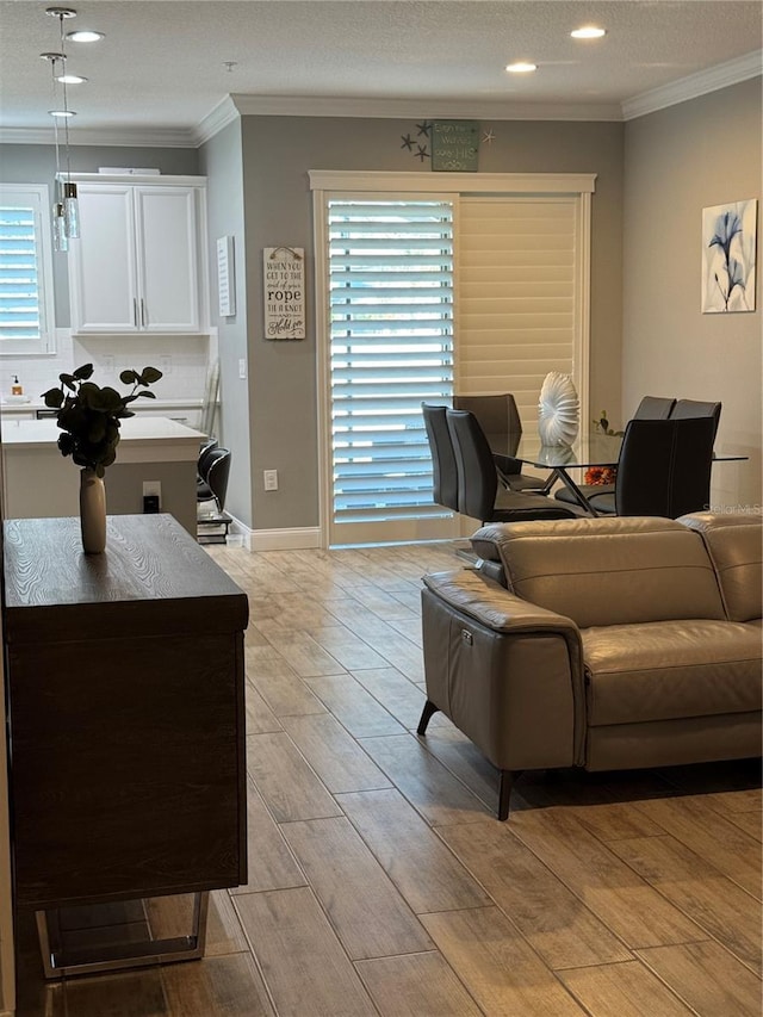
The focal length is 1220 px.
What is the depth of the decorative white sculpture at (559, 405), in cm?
621.1
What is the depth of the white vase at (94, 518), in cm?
301.6
